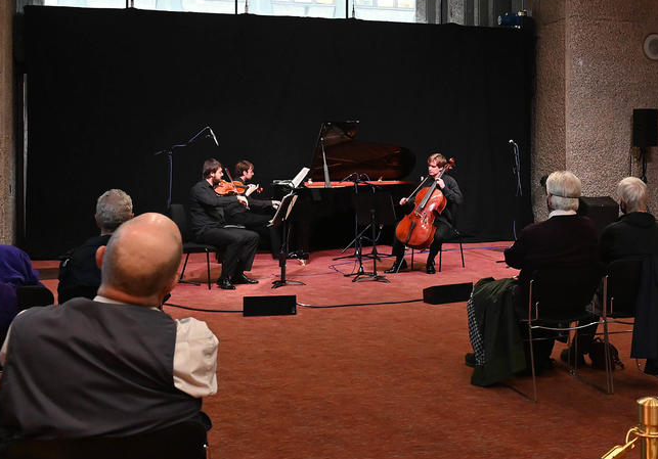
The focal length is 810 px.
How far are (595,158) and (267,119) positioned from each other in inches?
169

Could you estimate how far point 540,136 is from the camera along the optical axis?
439 inches

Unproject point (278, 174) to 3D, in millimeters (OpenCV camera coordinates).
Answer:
(-628, -692, 10130)

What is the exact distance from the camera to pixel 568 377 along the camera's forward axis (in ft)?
14.5

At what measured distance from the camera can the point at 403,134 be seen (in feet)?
35.2

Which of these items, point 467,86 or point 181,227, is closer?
point 181,227

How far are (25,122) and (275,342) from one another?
571cm

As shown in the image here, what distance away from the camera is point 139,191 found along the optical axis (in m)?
9.67

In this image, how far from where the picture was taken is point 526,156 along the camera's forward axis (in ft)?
37.1

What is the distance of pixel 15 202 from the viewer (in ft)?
30.9

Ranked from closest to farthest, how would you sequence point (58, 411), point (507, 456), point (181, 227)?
point (58, 411) < point (507, 456) < point (181, 227)

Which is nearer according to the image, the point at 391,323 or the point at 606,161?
the point at 391,323

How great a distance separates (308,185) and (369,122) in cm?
202

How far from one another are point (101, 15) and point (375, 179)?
147 inches

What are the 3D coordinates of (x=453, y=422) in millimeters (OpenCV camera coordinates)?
(562, 870, 3655)

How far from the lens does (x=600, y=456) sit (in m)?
3.24

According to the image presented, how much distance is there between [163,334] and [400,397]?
2437 mm

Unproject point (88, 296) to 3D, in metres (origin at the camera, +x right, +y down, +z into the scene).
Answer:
(-1.09, 0.31, 3.65)

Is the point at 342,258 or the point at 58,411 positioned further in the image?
the point at 342,258

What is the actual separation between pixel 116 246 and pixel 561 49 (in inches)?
383

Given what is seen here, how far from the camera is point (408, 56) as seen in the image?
35.1 feet

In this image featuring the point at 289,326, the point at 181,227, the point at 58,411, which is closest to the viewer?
the point at 58,411

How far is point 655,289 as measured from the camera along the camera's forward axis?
160 inches
